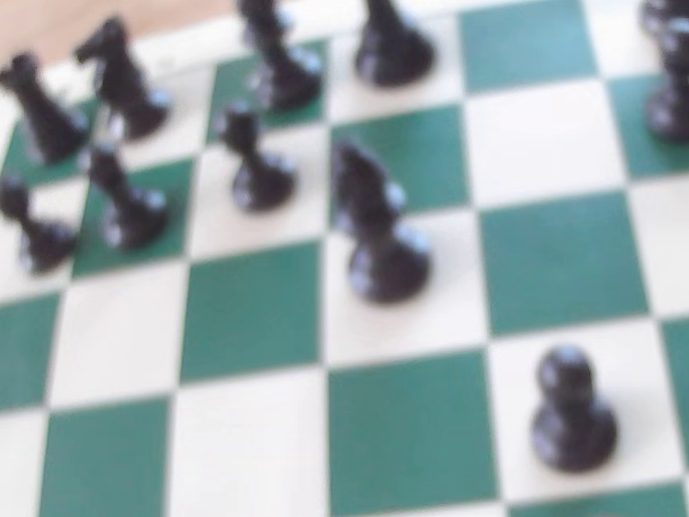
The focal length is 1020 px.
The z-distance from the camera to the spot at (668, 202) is 23.1 cm.
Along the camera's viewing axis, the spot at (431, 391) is 21.7 cm out.
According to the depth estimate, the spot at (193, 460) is 22.2 cm from the camera.
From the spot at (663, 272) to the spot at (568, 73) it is 7.0 cm.
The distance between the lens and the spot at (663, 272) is 22.0 cm.
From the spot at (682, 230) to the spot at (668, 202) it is 0.9 cm.
